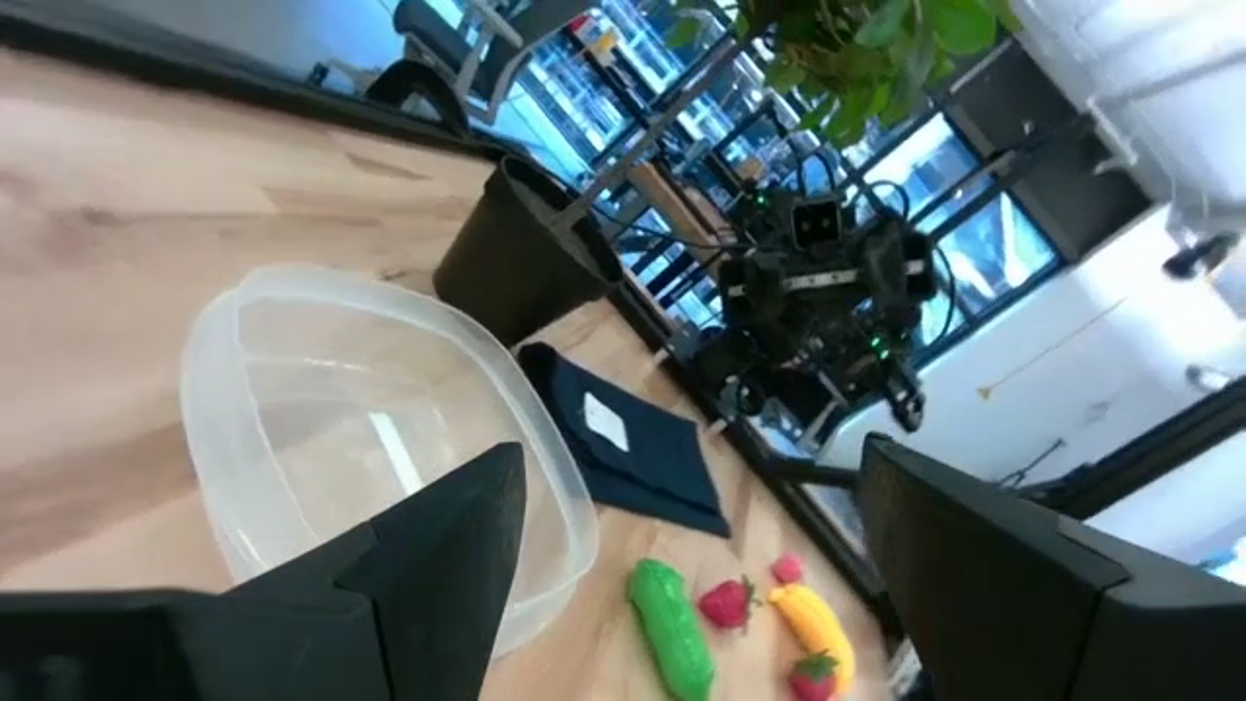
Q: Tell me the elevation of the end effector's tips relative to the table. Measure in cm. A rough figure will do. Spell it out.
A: eighteen centimetres
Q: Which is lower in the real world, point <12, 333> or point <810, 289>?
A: point <12, 333>
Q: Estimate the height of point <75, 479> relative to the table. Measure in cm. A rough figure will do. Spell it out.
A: zero centimetres
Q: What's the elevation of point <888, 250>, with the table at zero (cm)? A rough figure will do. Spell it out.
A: twenty-six centimetres
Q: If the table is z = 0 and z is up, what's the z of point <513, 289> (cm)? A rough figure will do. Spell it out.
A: five centimetres
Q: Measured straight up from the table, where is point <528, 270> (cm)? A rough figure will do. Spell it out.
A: seven centimetres
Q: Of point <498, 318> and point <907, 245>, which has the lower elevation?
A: point <498, 318>
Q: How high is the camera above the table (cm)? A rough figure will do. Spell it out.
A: twenty-two centimetres
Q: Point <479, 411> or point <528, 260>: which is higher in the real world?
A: point <528, 260>
